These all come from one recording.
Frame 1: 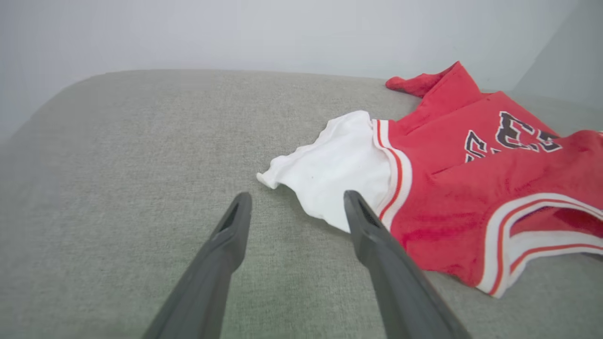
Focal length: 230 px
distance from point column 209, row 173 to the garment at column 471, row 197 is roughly 23.1 centimetres
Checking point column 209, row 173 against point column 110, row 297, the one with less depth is point column 110, row 297.
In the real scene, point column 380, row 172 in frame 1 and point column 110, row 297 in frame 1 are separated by 20.8 centimetres, point to point.
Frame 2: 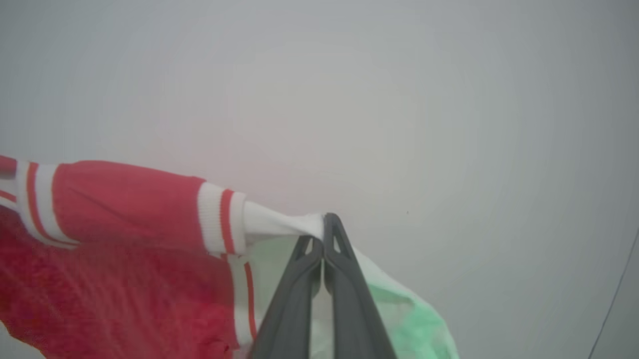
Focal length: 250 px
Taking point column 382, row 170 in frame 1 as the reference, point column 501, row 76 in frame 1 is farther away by 44.6 centimetres.
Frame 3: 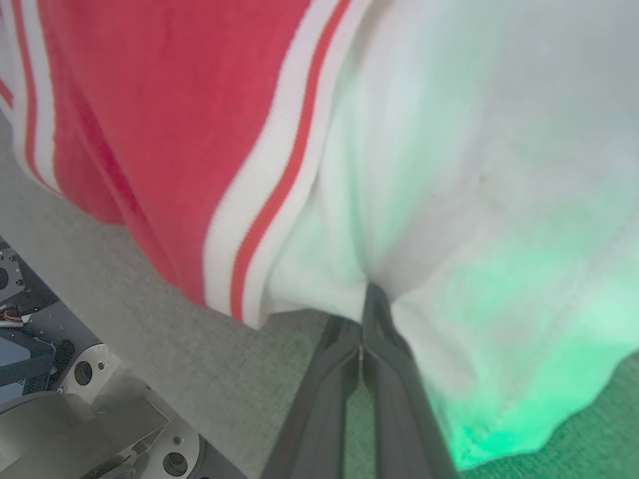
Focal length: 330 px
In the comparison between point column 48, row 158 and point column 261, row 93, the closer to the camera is point column 261, row 93.
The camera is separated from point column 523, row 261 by 7.0 centimetres.
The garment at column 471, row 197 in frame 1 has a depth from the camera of 19.3 centimetres.
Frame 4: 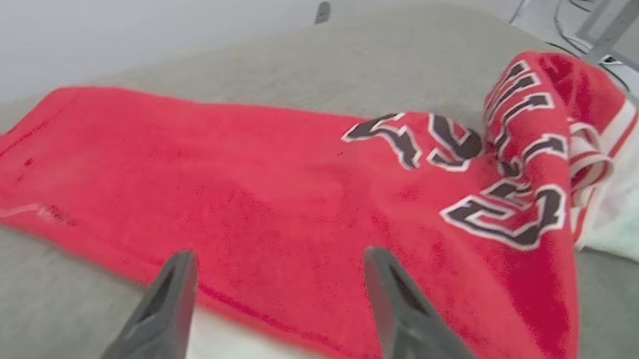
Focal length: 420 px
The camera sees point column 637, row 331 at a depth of 26.9 centimetres.
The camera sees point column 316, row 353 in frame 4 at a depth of 18.5 centimetres.
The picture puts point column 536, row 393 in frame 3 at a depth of 7.1 centimetres.
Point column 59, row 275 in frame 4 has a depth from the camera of 18.9 centimetres.
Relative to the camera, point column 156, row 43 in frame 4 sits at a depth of 47.2 centimetres.
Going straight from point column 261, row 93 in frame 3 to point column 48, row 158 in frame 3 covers 7.1 centimetres.
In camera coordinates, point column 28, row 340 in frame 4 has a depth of 16.4 centimetres.
